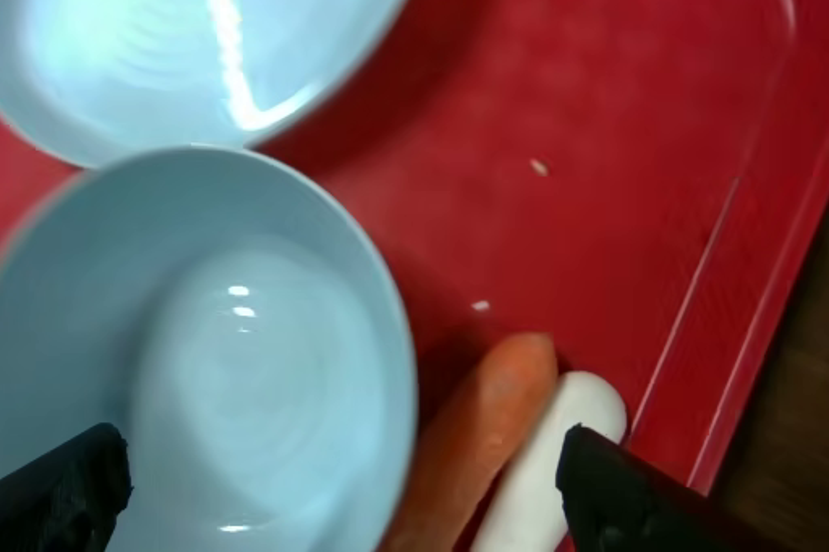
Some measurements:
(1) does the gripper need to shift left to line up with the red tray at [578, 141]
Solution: no
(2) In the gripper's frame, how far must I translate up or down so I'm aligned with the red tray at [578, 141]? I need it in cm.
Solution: 3.8 cm up
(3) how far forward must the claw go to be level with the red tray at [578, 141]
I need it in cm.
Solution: 8.8 cm
